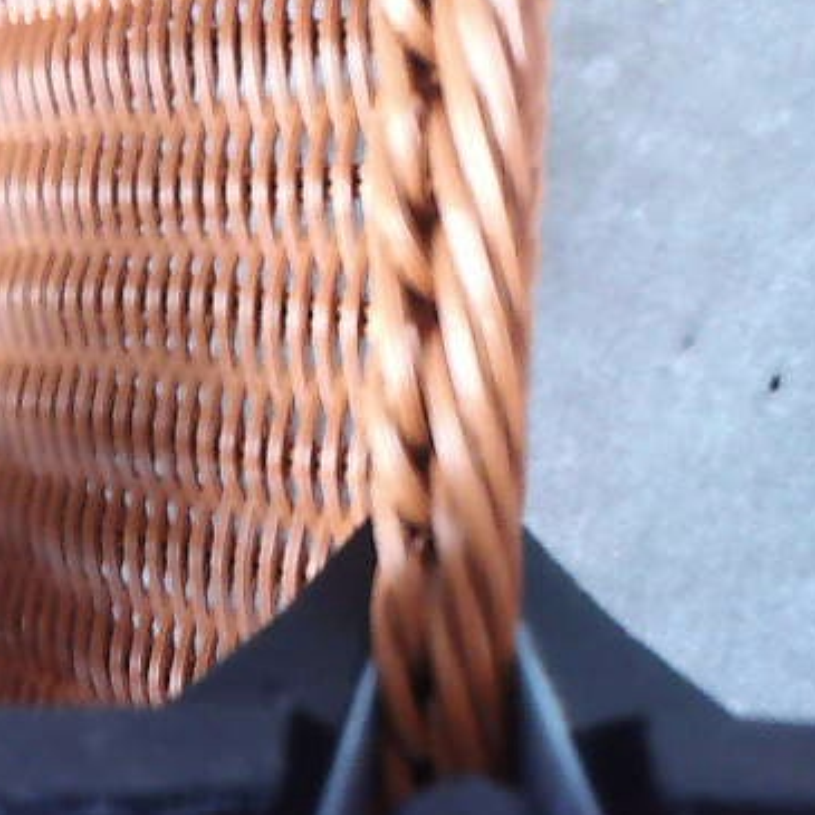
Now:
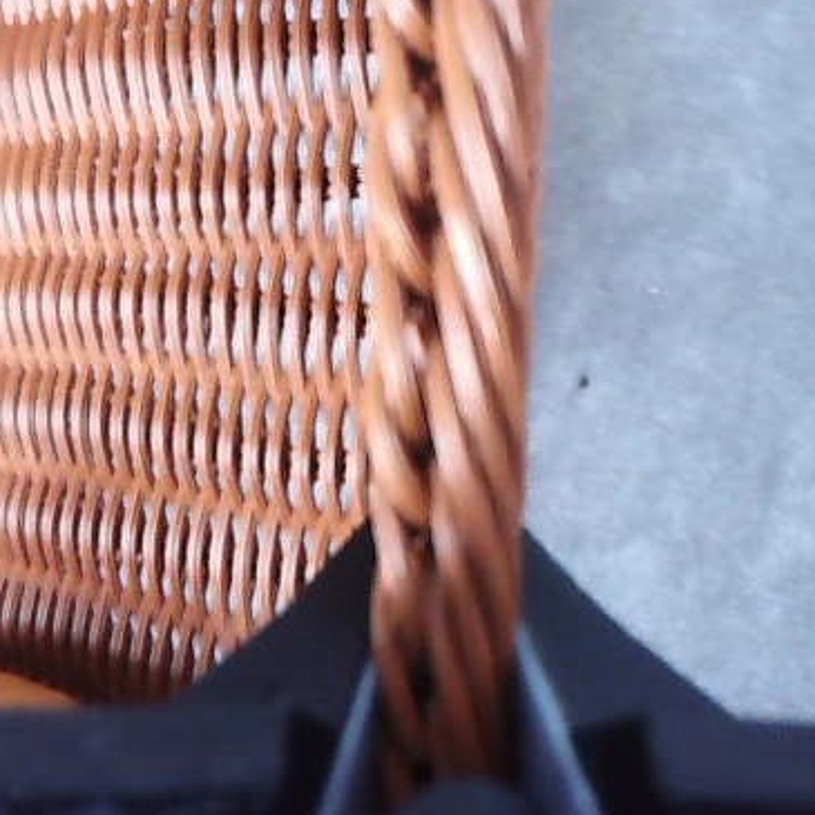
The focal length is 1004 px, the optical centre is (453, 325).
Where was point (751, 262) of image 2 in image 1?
out of view
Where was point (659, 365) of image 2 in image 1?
out of view
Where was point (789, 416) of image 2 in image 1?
out of view
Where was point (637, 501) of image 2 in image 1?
out of view
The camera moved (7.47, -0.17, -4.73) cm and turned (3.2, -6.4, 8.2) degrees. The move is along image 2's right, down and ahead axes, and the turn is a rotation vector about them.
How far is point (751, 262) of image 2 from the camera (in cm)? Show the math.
Match in image 1: out of view, so can't triangulate
Estimated depth ≈ 27.5 cm
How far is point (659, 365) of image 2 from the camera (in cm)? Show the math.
Match in image 1: out of view, so can't triangulate
Estimated depth ≈ 28.2 cm
